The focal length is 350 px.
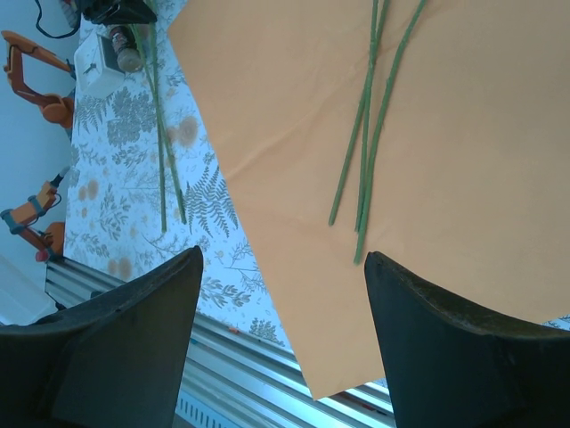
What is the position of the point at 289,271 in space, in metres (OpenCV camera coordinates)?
(0.003, 0.068, 0.405)

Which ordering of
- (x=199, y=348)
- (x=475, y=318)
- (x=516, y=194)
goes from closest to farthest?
(x=475, y=318)
(x=516, y=194)
(x=199, y=348)

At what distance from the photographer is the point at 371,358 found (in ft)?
1.139

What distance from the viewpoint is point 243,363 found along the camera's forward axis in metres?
0.445

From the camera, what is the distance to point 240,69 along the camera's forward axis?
45.5 cm

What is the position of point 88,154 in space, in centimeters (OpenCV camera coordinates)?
(-38.8, -11.3, 68.1)

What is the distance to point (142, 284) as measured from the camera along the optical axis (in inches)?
4.00

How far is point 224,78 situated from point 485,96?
31.9 centimetres

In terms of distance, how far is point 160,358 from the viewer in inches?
4.06

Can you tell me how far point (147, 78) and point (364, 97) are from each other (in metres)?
0.387

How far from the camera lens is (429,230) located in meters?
0.320

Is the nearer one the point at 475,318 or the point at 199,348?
the point at 475,318

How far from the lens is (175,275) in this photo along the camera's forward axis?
116 millimetres

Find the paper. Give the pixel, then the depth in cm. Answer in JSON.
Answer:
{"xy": [463, 134], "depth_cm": 30.5}

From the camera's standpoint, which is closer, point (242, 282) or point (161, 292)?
point (161, 292)

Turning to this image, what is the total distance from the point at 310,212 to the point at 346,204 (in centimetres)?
4.4

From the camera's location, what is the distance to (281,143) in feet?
1.360

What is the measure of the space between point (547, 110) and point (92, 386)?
0.337 metres
